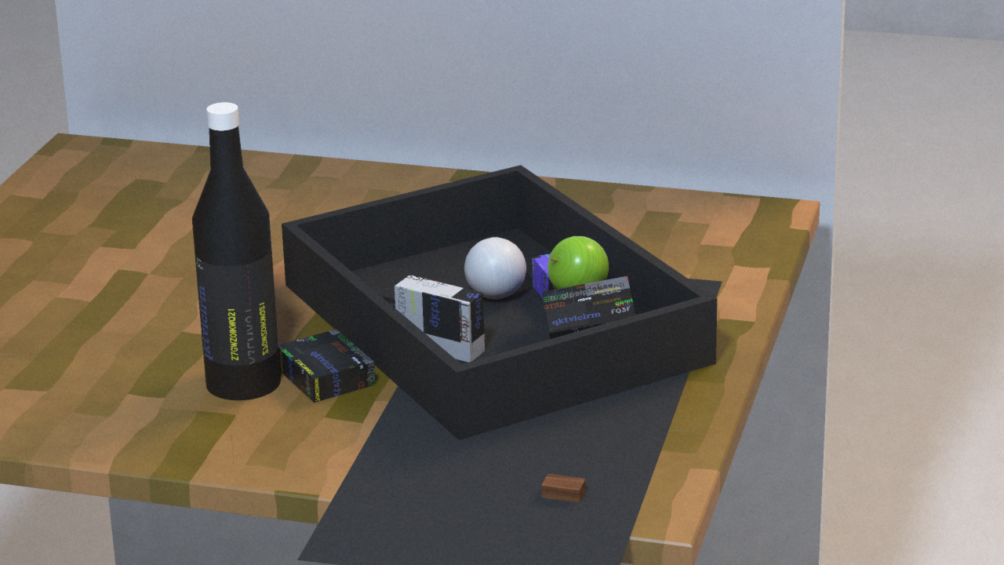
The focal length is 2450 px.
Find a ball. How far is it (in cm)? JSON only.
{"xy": [495, 267], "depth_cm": 260.3}
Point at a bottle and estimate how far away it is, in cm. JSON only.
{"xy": [234, 271], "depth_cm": 239.5}
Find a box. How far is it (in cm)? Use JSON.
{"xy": [444, 315], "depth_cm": 250.5}
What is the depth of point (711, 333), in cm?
248.8
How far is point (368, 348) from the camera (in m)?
2.52
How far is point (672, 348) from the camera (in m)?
2.47
